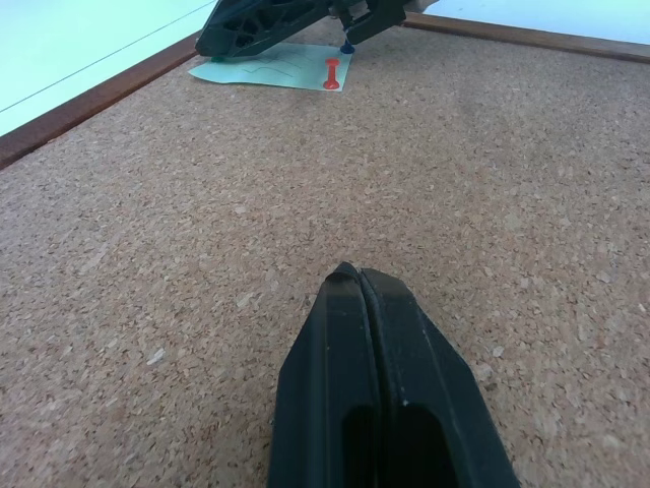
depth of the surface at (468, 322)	10.2 centimetres
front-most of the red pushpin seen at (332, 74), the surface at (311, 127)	the surface at (311, 127)
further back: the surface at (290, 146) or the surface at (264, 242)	the surface at (290, 146)
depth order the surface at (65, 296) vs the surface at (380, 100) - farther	the surface at (380, 100)
